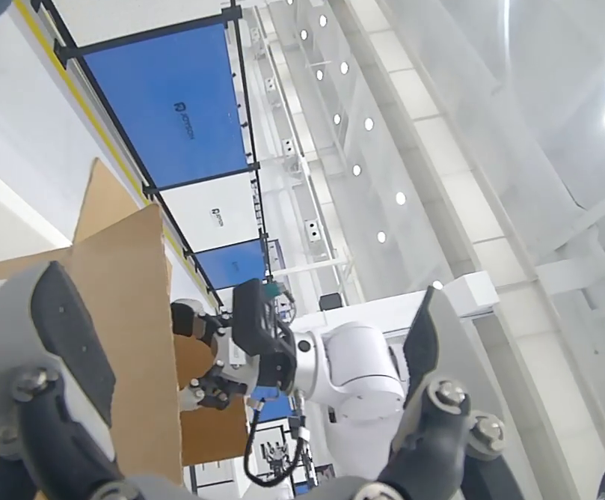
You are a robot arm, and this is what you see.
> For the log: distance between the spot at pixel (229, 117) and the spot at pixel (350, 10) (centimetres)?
I get 510.5 centimetres.
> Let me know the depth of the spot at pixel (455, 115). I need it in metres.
The camera is 5.907 metres from the spot at pixel (455, 115).
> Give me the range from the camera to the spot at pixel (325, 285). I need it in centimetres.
671.9 centimetres from the camera.
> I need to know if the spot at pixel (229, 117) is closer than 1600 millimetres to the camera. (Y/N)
N
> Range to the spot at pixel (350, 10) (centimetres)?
The spot at pixel (350, 10) sits about 657.4 centimetres away.
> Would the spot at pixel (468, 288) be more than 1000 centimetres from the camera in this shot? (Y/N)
N
